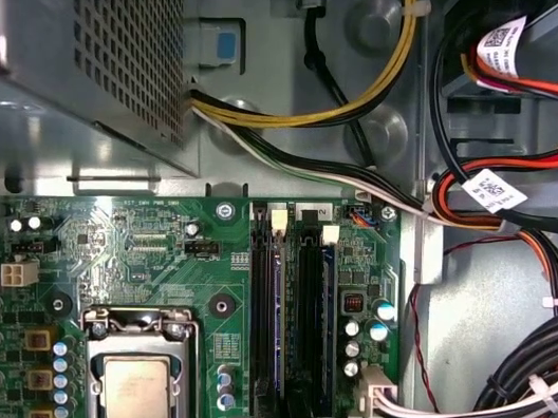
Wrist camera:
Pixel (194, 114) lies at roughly 18.5 centimetres from the camera.
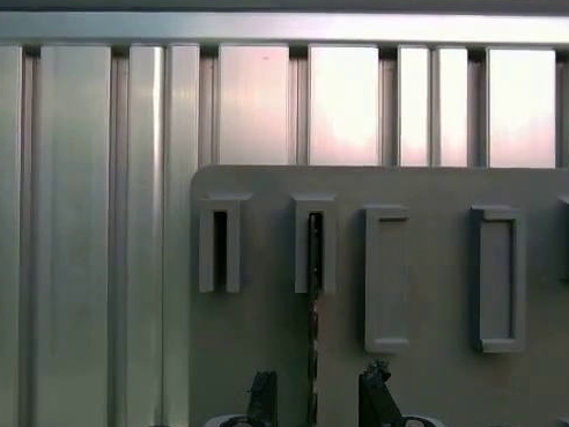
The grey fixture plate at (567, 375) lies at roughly 19.6 centimetres from the camera.
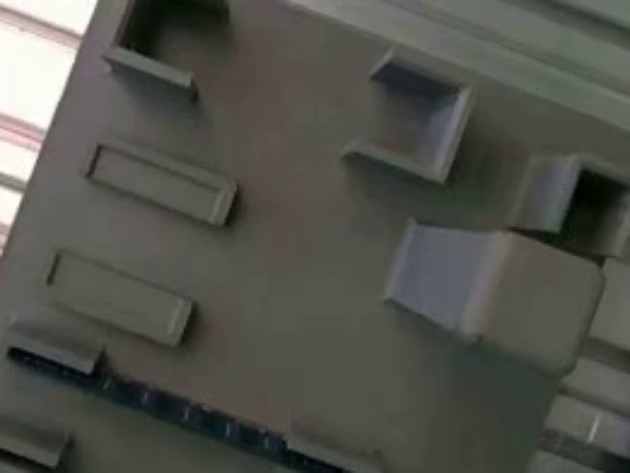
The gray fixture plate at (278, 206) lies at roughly 36.6 centimetres from the camera.
